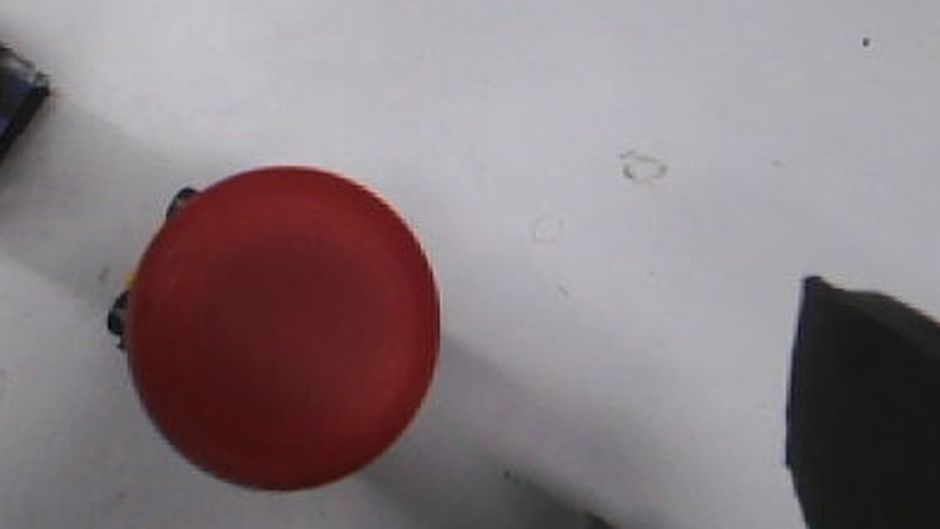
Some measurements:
Could you tell me whether the red button would fit into a gap 2 inches wide? (yes/no)
Yes

